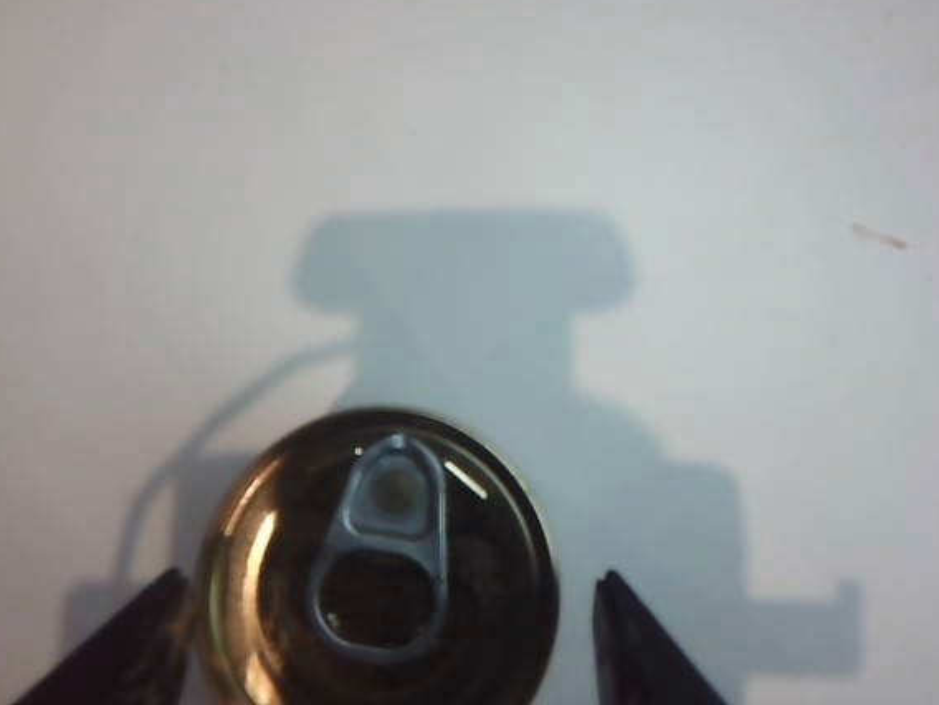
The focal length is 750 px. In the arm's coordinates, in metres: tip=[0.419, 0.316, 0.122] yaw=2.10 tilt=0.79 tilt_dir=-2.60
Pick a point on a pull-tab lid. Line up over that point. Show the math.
Pull-tab lid: at (379, 565)
Going straight down, the gripper lands at: (408, 582)
Offset right in the picture ≈ -0.005 m
Offset up in the picture ≈ 0.002 m
Picture right, in the arm's axes = (cos(yaw), sin(yaw)) = (cos(2.10), sin(2.10)) = (-0.505, 0.863)
Picture up, in the arm's axes = (-sin(yaw), cos(yaw)) = (-0.863, -0.505)
Move = offset right * picture right + offset up * picture up = -0.005 * (-0.505, 0.863) + 0.002 * (-0.863, -0.505) = (0.001, -0.005) m
New position = tip + move = (0.419, 0.316) + (0.001, -0.005) = (0.420, 0.311) m
Distance to move = sqrt(0.001^2 + (-0.005)^2) = 0.005 m
Lined up to begin with (within 0.02 m)? 0.005 < 0.02, so yes
